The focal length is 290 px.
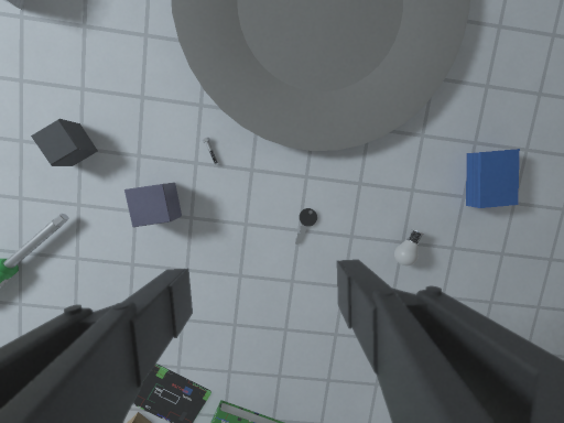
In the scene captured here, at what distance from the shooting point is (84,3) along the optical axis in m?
0.255

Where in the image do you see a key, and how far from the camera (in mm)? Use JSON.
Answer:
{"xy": [305, 223], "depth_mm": 287}

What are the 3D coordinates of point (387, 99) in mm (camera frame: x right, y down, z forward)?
(96, -102, 266)

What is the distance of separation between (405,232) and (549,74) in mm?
202

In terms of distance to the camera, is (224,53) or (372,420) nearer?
(224,53)

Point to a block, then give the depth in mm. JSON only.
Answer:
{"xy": [153, 204], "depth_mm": 249}

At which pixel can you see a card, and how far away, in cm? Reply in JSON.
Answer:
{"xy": [171, 396], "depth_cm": 31.0}

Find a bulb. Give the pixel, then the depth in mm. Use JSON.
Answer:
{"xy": [408, 249], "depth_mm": 279}

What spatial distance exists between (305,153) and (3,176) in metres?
0.284

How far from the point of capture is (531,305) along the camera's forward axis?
1.025 ft

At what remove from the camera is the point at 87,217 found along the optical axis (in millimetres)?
281

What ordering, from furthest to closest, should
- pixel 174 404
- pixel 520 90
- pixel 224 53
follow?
pixel 174 404
pixel 520 90
pixel 224 53

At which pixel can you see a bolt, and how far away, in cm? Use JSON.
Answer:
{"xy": [209, 149], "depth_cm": 27.2}

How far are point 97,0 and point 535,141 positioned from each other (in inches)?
16.92

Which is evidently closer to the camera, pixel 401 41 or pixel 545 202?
pixel 401 41

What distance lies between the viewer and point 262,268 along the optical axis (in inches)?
11.62

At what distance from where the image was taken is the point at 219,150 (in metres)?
0.277

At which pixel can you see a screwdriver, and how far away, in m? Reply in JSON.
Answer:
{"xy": [12, 263], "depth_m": 0.271}

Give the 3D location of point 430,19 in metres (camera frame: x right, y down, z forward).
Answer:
(0.131, -0.170, 0.258)

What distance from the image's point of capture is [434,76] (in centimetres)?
26.2

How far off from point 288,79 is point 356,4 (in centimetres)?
8.9

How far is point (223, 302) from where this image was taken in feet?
0.979

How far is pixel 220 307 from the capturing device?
0.982ft
